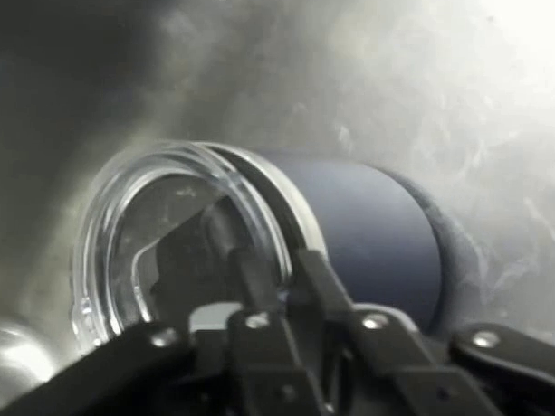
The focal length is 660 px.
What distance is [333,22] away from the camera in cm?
27.7

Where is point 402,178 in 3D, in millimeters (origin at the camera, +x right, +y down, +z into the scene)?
(45, -11, 258)

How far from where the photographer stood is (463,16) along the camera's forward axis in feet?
0.81

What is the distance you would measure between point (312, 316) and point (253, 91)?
17.5 centimetres

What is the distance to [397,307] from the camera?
22.5 cm

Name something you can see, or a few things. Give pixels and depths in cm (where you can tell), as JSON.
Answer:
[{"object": "clear round lid", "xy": [162, 215]}, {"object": "dark navy cup", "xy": [369, 229], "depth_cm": 22.0}]

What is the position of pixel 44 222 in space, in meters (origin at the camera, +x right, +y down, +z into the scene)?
(-0.137, 0.009, 0.375)

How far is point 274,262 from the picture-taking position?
174 millimetres

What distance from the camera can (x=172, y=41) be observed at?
335 millimetres

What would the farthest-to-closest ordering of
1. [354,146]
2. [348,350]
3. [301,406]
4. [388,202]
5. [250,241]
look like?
[354,146]
[388,202]
[250,241]
[348,350]
[301,406]

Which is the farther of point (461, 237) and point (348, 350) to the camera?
point (461, 237)

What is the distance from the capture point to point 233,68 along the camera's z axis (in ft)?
1.02

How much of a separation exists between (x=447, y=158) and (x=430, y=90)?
2.5 centimetres

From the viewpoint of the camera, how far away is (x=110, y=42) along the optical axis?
0.33 meters

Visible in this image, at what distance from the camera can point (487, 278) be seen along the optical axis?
0.24 metres

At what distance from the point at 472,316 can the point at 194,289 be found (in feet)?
0.33

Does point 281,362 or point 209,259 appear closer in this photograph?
point 281,362

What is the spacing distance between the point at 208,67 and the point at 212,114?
23 millimetres
